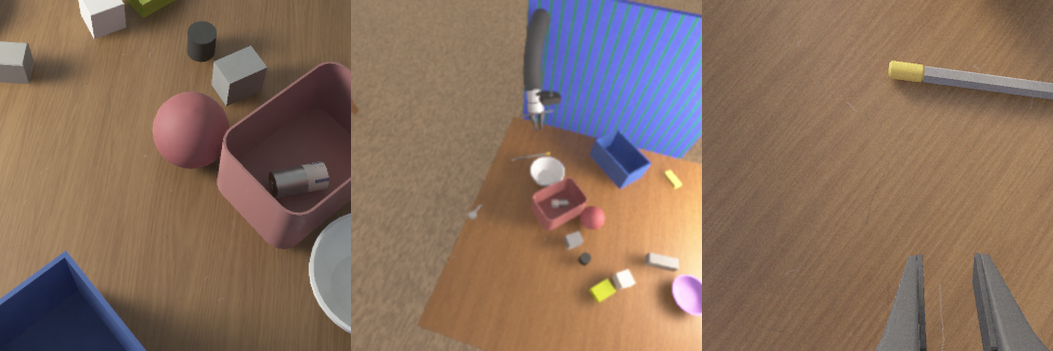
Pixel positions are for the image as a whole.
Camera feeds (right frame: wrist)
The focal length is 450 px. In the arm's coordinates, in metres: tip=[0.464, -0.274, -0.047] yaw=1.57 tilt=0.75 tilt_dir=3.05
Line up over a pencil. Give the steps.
Pencil: at (1046, 90)
Going straight down, the gripper lands at: (926, 260)
Offset right in the picture ≈ 0.051 m
Offset up in the picture ≈ 0.069 m
Picture right, in the arm's axes = (cos(yaw), sin(yaw)) = (cos(1.57), sin(1.57)) = (0.001, 1.000)
Picture up, in the arm's axes = (-sin(yaw), cos(yaw)) = (-1.000, 0.001)
Move = offset right · picture right + offset up · picture up = 0.051 · (0.001, 1.000) + 0.069 · (-1.000, 0.001) = (-0.069, 0.051) m
Goal = tip + move = (0.464, -0.274) + (-0.069, 0.051) = (0.395, -0.223) m
Length of the move = √((-0.069)² + 0.051²) = 0.086 m
Lined up before the move (within 0.02 m)? 0.086 ≥ 0.02, so no
